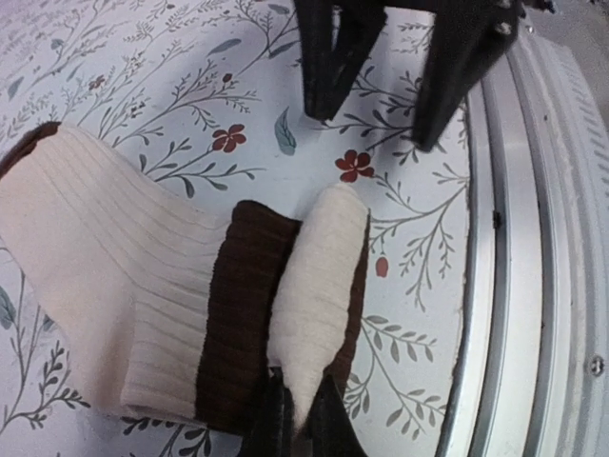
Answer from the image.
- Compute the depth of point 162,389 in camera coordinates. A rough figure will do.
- 9 centimetres
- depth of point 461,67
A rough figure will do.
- 9 centimetres
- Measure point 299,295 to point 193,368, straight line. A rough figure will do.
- 5 centimetres
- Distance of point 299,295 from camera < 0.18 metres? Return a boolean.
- true
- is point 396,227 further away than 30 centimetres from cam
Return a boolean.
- false
